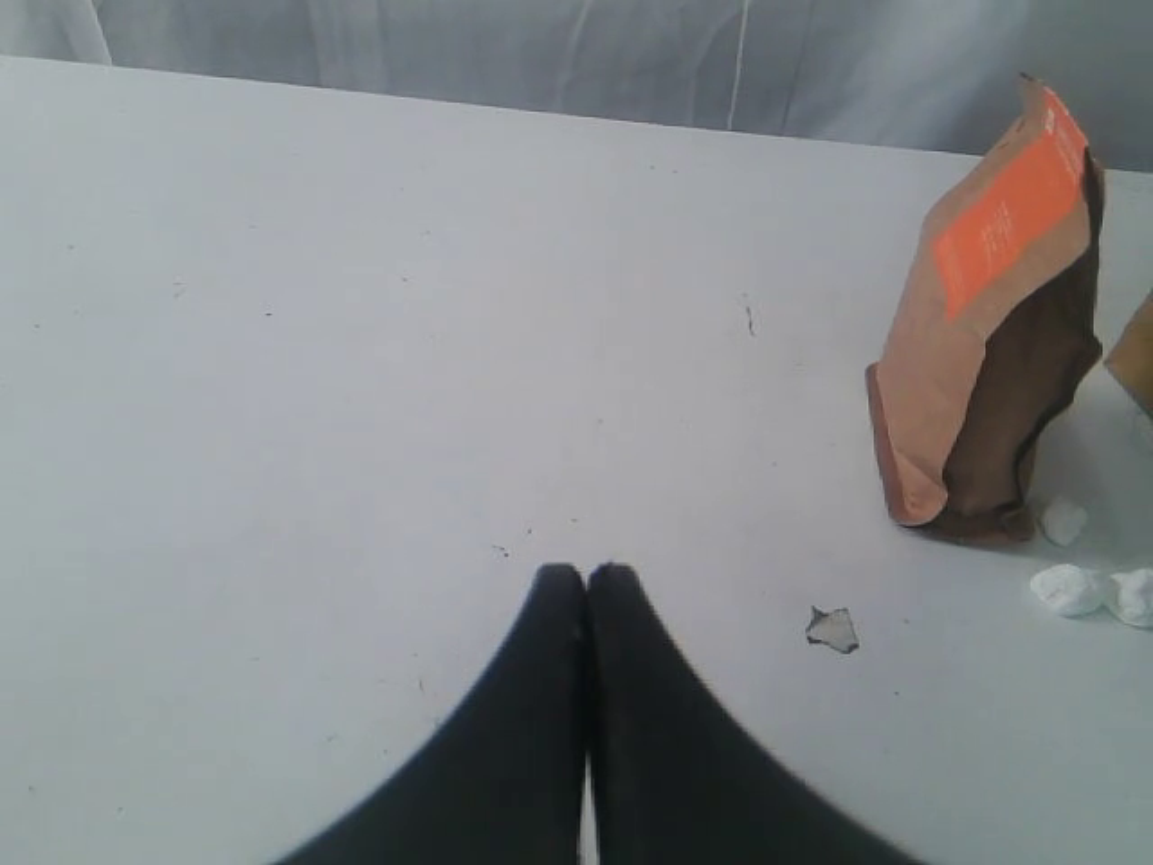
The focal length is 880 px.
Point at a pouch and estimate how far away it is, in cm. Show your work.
Position in the image: (982, 343)
Opposite edges: (920, 529), (1075, 123)
Apparent size = sqrt((1075 - 920)**2 + (529 - 123)**2) = 435 px
True size ~ 17.7 cm
Distance = focal length * true size / apparent size = 880 * 17.7 / 435 = 35.8 cm
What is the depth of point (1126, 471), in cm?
44.8
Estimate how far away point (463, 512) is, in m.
0.40
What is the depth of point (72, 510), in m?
0.38
